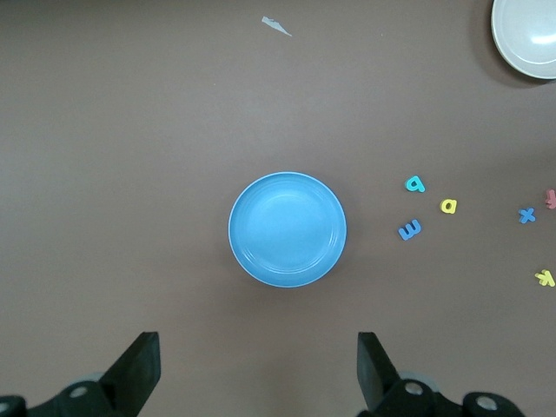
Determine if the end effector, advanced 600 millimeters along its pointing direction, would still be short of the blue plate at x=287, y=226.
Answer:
No.
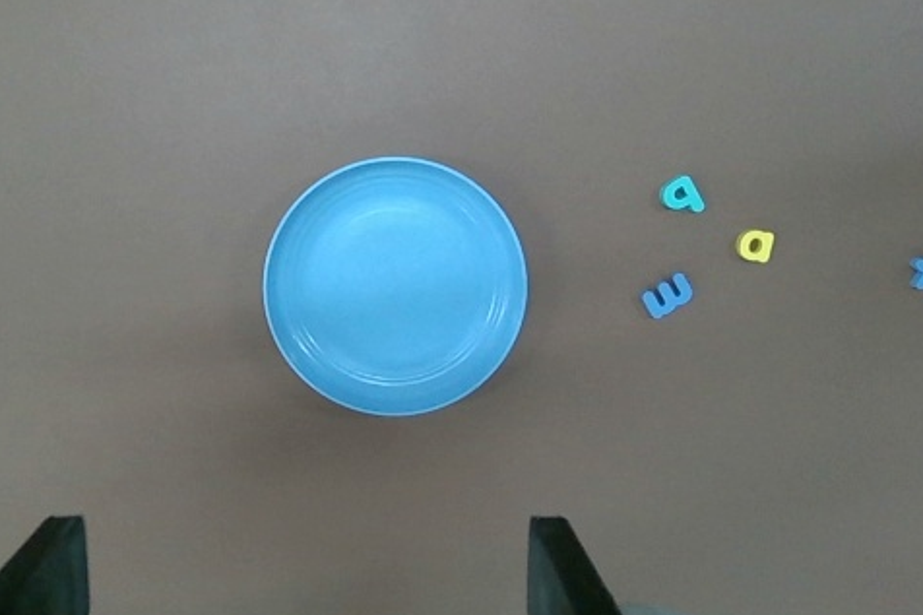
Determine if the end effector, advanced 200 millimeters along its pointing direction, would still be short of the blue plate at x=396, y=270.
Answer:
Yes.
